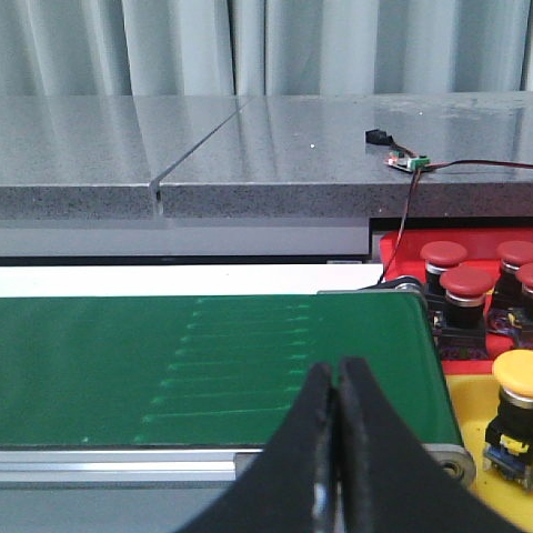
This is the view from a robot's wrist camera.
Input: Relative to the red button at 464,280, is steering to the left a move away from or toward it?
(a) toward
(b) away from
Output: (b) away from
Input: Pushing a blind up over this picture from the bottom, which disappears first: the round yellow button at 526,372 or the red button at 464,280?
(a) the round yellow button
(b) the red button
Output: (a) the round yellow button
